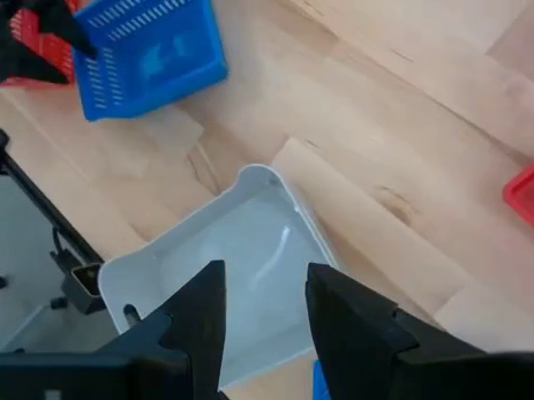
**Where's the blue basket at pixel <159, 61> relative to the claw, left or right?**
Left

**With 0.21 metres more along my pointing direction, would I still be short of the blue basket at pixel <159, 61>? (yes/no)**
Yes

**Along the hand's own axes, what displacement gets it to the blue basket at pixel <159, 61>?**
Left 0.092 metres, then up 0.065 metres, then forward 0.339 metres

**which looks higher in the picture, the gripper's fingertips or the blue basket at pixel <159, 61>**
The blue basket at pixel <159, 61>

